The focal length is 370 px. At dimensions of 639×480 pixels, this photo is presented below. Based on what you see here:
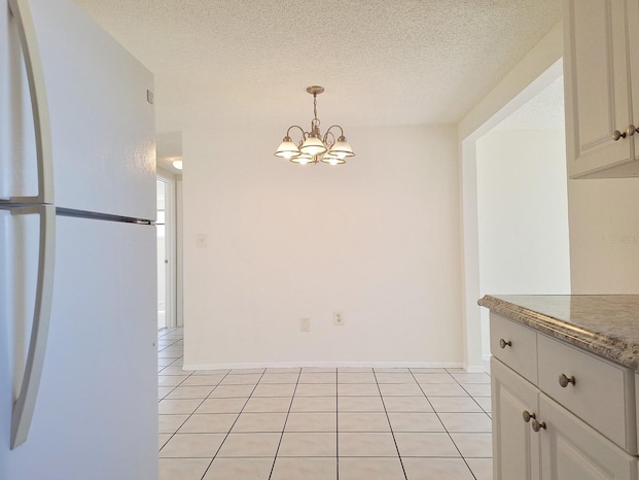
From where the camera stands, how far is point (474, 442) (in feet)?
6.71

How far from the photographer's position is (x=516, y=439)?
3.71ft

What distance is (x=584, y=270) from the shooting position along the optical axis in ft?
5.73

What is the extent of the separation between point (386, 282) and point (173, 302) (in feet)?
10.7

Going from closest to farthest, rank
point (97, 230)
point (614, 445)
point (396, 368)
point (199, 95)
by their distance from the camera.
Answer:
point (614, 445) < point (97, 230) < point (199, 95) < point (396, 368)

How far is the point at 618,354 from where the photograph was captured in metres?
0.70

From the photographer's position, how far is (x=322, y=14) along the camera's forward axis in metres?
1.73

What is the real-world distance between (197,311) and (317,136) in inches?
79.2

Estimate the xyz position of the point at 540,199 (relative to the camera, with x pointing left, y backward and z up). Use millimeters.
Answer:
(-2116, -3515, 388)

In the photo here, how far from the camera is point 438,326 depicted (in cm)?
340

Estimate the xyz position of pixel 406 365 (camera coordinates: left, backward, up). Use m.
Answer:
(-0.81, -3.40, -1.15)

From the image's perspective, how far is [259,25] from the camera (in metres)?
1.81

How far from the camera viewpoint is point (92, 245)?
3.13 feet

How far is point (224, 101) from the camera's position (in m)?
2.78

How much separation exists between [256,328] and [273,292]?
0.37 metres

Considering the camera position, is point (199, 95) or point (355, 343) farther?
point (355, 343)

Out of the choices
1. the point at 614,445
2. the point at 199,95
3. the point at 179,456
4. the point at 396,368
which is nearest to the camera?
the point at 614,445

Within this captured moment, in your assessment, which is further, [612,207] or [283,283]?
[283,283]

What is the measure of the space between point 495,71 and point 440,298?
1.93 m

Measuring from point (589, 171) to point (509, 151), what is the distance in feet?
8.55

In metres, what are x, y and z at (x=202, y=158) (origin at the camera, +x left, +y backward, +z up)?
(1.10, -3.47, 0.77)

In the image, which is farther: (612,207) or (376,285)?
(376,285)

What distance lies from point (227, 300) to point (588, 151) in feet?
9.71
